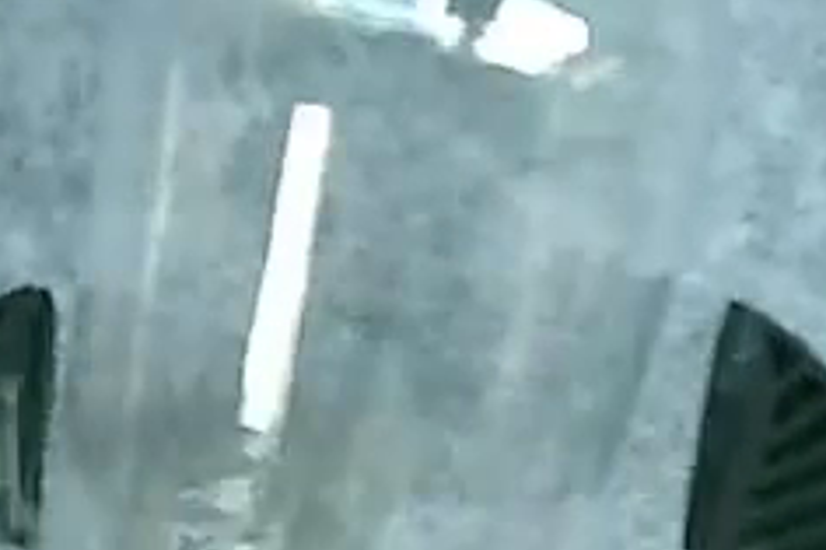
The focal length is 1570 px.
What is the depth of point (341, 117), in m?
0.122
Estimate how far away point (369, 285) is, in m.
0.127
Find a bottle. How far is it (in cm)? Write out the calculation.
Location: (407, 78)
Endpoints: (95, 187), (669, 273)
Size in the image = sqrt((669 - 95)**2 + (273 - 187)**2) = 580 px
Physical size ~ 4.8 cm
Depth = focal length * physical size / size in the image = 1570 * 4.8 / 580 = 13.0 cm
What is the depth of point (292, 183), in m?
0.124
